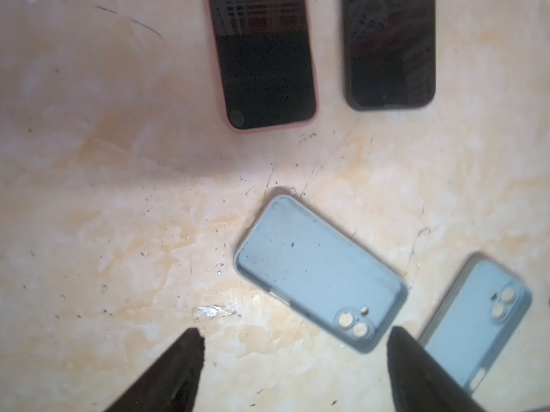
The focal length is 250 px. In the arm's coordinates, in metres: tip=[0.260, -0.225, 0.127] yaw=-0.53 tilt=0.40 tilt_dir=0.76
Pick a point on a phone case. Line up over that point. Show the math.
Phone case: at (295, 256)
Going straight down, the gripper lands at: (275, 252)
Error right in the image ≈ 0.016 m
Error up in the image ≈ -0.004 m
Image right, in the arm's axes = (cos(yaw), sin(yaw)) = (cos(-0.53), sin(-0.53)) = (0.863, -0.506)
Image up, in the arm's axes = (-sin(yaw), cos(yaw)) = (0.506, 0.863)
Move = error right × image right + error up × image up = 0.016 × (0.863, -0.506) + (-0.004) × (0.506, 0.863) = (0.012, -0.012) m
Goal = tip + move = (0.260, -0.225) + (0.012, -0.012) = (0.272, -0.237) m
Length of the move = √(0.012² + (-0.012)²) = 0.017 m
Already lined up (within 0.02 m)? 0.017 < 0.02, so yes
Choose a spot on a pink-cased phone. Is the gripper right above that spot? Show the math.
Pink-cased phone: at (302, 123)
Going straight down, the gripper lands at: (275, 252)
Error right in the image ≈ 0.021 m
Error up in the image ≈ 0.098 m
Image right, in the arm's axes = (cos(yaw), sin(yaw)) = (cos(-0.53), sin(-0.53)) = (0.863, -0.506)
Image up, in the arm's axes = (-sin(yaw), cos(yaw)) = (0.506, 0.863)
Move = error right × image right + error up × image up = 0.021 × (0.863, -0.506) + 0.098 × (0.506, 0.863) = (0.068, 0.074) m
Goal = tip + move = (0.260, -0.225) + (0.068, 0.074) = (0.328, -0.151) m
Length of the move = √(0.068² + 0.074²) = 0.100 m
Lined up (within 0.02 m)? 0.100 ≥ 0.02, so no
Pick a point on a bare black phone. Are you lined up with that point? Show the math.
Bare black phone: at (389, 9)
Going straight down, the gripper lands at: (275, 252)
Error right in the image ≈ 0.088 m
Error up in the image ≈ 0.179 m
Image right, in the arm's axes = (cos(yaw), sin(yaw)) = (cos(-0.53), sin(-0.53)) = (0.863, -0.506)
Image up, in the arm's axes = (-sin(yaw), cos(yaw)) = (0.506, 0.863)
Move = error right × image right + error up × image up = 0.088 × (0.863, -0.506) + 0.179 × (0.506, 0.863) = (0.167, 0.110) m
Goal = tip + move = (0.260, -0.225) + (0.167, 0.110) = (0.427, -0.115) m
Length of the move = √(0.167² + 0.110²) = 0.200 m
Lined up (within 0.02 m)? 0.200 ≥ 0.02, so no
